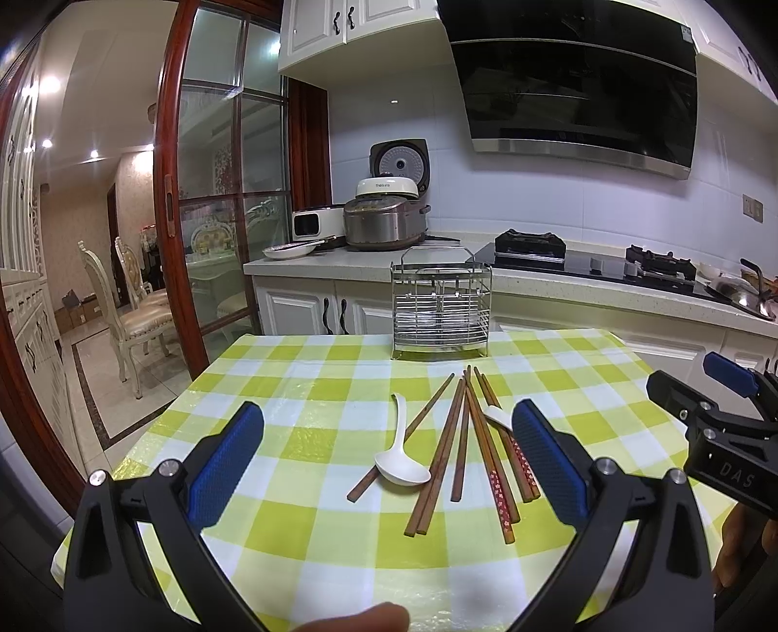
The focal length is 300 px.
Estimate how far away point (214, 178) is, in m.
0.936
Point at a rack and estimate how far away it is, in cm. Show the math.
Location: (440, 311)
Opposite edges: (392, 303), (491, 302)
Size in pixels = sqrt((491 - 392)**2 + (303 - 302)**2) = 99 px
True size ~ 15.4 cm
Distance = focal length * true size / size in pixels = 300 * 15.4 / 99 = 46.7 cm
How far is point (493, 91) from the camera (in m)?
0.749
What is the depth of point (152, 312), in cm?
174.8
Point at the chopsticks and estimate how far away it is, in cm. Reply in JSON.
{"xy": [462, 447], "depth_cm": 29.3}
